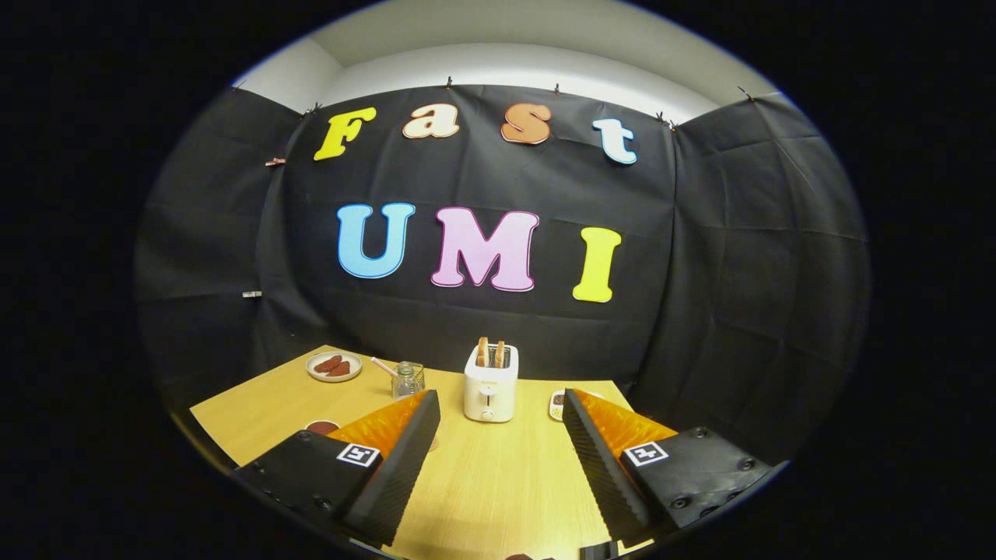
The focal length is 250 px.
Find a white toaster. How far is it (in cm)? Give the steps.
Location: (489, 383)
Edges: (464, 383), (516, 383)
Size in the image = 516 - 464 = 52 px
True size: about 11.4 cm
Distance from the camera = focal length * true size / size in the image = 250 * 11.4 / 52 = 54.8 cm
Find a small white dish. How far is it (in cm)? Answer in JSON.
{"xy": [323, 356], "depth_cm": 71.4}
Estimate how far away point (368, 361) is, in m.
0.789
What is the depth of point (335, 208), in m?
0.829
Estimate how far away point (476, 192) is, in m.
0.840
